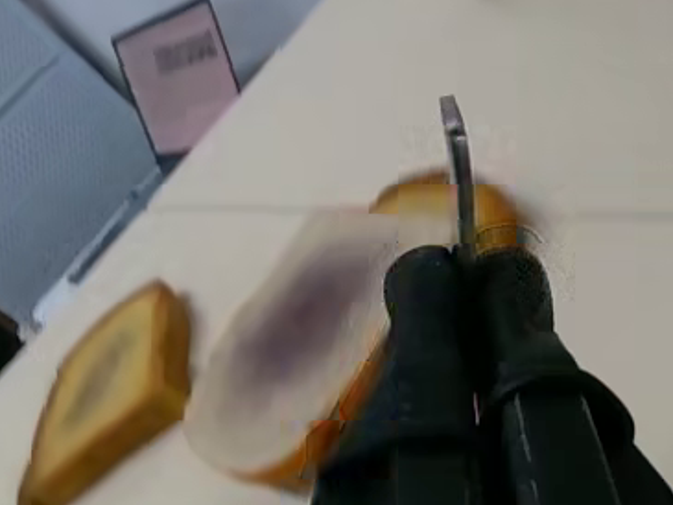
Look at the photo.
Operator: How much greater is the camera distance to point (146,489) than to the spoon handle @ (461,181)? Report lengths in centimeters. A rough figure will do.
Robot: 26 centimetres.
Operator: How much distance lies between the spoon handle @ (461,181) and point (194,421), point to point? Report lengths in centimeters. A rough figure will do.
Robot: 25 centimetres.
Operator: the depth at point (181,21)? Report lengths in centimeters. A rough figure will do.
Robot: 102 centimetres.
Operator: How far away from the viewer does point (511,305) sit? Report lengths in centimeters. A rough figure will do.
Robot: 9 centimetres.
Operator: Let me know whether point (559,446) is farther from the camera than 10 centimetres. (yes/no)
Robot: No.
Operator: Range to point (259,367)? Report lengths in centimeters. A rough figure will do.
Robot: 31 centimetres.
